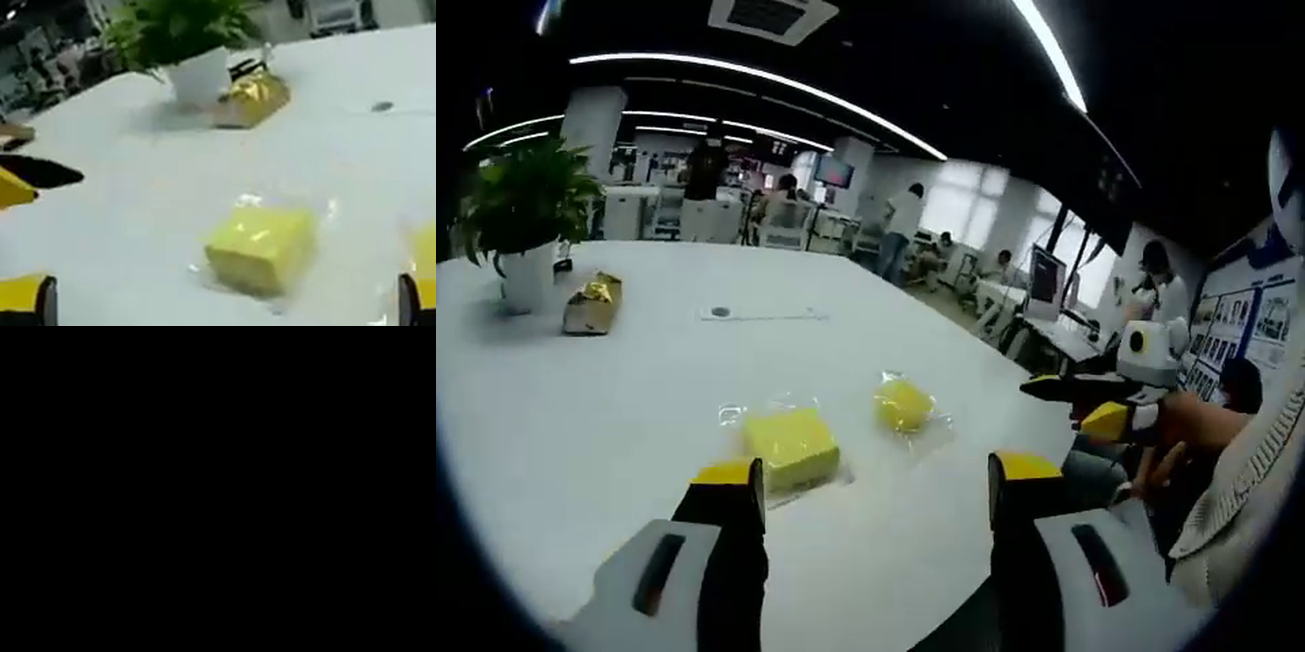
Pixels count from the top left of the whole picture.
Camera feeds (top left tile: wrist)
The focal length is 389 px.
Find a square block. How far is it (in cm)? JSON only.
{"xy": [262, 242], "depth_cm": 33.2}
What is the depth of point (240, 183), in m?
0.535
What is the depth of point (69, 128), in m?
1.269
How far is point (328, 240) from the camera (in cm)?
36.1
